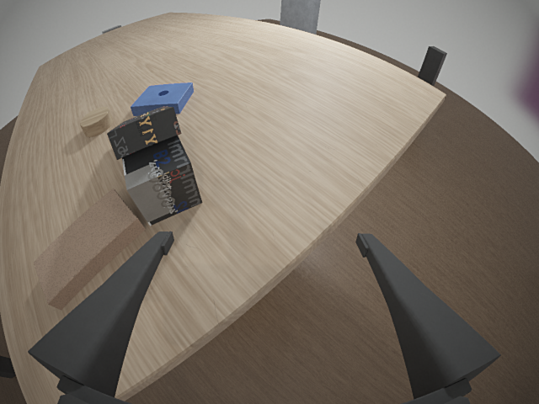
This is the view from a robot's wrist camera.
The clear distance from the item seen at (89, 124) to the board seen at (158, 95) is 0.037 m.
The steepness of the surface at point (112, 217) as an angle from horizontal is 0 degrees.
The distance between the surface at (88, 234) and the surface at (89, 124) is 0.204 m.
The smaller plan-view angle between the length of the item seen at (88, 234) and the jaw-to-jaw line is 51 degrees.
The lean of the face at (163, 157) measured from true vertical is 90 degrees.
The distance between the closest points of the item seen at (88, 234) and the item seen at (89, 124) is 0.158 m.
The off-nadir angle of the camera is 36 degrees.
